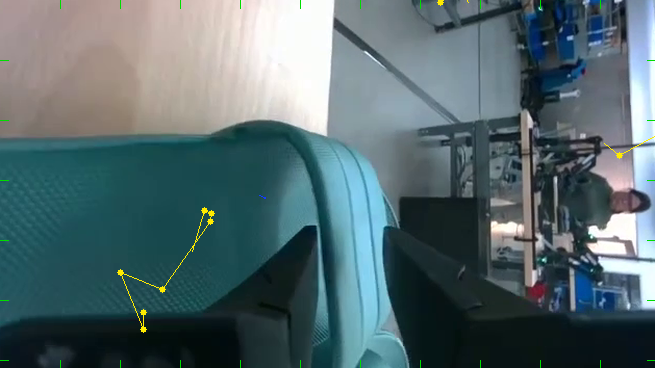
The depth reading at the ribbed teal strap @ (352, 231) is one hundred twenty-two millimetres.
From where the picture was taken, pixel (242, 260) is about one hundred twenty-seven millimetres away.
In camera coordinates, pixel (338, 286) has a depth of one hundred eleven millimetres.
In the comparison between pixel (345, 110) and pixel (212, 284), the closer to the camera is pixel (212, 284).
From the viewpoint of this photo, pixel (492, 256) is two thousand four hundred sixty-one millimetres away.
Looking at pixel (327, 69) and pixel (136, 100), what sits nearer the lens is pixel (136, 100).
